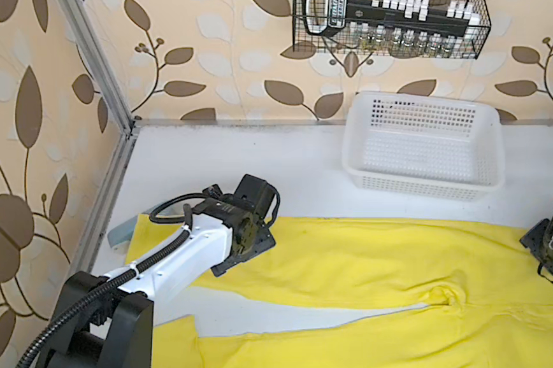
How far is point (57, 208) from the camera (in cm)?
97.2
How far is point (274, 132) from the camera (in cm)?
121.7
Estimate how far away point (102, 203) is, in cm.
113.1
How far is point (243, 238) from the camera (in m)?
0.657
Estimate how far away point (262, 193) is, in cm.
74.4
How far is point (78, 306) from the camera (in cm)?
43.1
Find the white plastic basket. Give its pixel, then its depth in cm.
(409, 144), 118.2 cm
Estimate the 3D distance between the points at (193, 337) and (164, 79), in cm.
63.1
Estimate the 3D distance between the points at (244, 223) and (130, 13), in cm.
63.3
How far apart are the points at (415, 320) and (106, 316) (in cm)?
58.5
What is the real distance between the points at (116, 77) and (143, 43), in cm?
13.7
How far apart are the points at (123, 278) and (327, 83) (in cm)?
79.8
